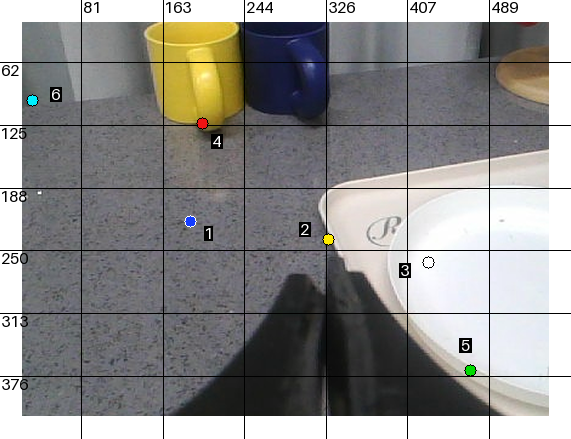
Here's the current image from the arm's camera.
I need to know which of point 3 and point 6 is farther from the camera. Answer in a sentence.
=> That's point 6.
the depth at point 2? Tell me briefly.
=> 42cm from the camera.
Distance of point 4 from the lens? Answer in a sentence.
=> It's about 53cm away.
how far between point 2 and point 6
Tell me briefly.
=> Straight line: 42cm.
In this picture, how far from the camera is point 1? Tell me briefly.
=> Around 44cm.
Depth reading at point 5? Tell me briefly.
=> Approximately 31cm.
